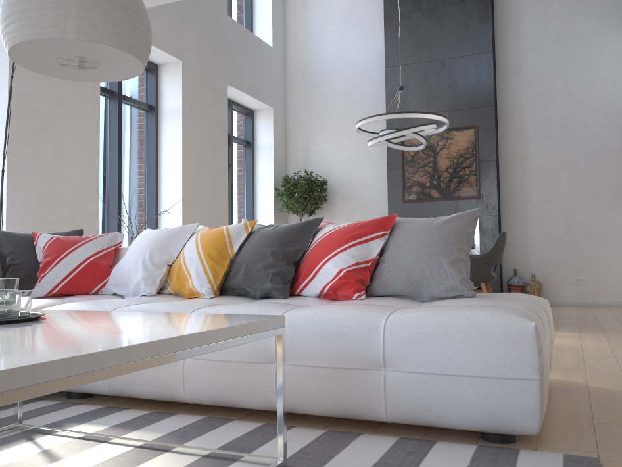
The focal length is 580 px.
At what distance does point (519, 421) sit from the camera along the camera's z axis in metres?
1.81

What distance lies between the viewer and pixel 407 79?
8.24 meters

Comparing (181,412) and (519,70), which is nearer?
(181,412)

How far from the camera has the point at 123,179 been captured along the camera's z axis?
655cm

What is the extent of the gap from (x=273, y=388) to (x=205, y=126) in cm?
557

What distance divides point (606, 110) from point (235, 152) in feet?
16.8

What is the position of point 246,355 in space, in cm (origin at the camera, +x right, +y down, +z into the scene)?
(-24, 46, 219)

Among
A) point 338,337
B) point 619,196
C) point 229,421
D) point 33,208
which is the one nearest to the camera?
point 338,337

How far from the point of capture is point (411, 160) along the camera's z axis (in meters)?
8.14

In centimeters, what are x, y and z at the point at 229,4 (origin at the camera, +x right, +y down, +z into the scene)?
(-120, -335, 855)

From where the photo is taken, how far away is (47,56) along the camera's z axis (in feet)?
7.86

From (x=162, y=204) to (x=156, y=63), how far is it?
1675mm

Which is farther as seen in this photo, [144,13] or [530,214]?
[530,214]

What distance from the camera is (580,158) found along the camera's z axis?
7578 millimetres

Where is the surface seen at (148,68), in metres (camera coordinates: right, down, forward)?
(-1.93, -1.96, 6.91)

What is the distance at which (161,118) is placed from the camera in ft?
22.7

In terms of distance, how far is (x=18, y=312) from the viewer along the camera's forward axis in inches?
64.4

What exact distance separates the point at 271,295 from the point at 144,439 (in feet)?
3.25

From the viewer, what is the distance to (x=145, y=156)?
6906 mm

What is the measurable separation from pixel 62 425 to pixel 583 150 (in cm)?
723

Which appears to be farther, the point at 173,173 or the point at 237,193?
the point at 237,193

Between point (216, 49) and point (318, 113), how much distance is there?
2135mm

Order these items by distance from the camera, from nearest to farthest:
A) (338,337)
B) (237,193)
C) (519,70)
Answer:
(338,337) < (519,70) < (237,193)
